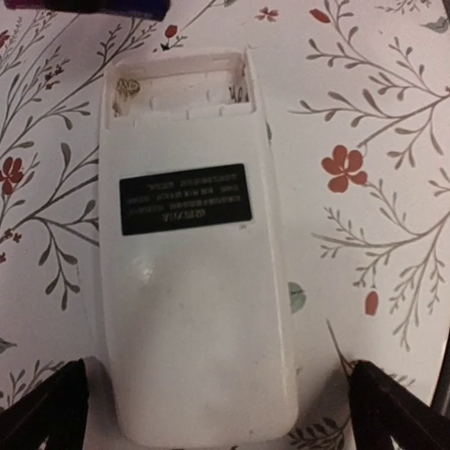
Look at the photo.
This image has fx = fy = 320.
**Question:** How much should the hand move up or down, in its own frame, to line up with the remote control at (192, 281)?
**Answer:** The gripper's vertical error to the remote control at (192, 281), expressed in its own frame, is 3.6 centimetres up.

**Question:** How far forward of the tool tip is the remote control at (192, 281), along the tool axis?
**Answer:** Moving straight along its axis, the tool tip reaches the level of the remote control at (192, 281) after 0.7 centimetres.

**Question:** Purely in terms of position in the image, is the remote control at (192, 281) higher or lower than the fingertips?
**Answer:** The remote control at (192, 281) is higher in the image.

